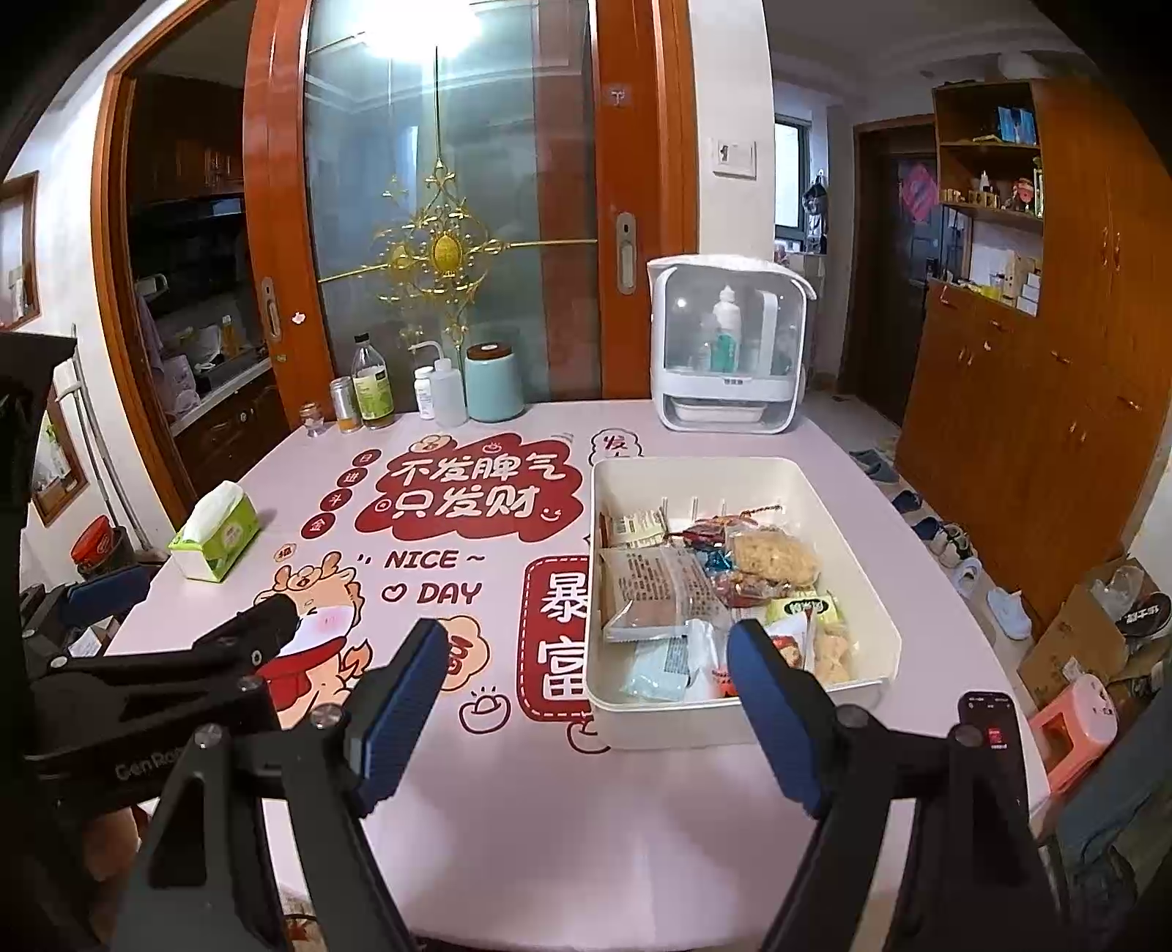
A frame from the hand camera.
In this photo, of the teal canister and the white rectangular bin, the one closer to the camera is the white rectangular bin.
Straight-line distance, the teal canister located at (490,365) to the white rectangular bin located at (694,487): 448 millimetres.
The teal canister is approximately 102 millimetres in width.
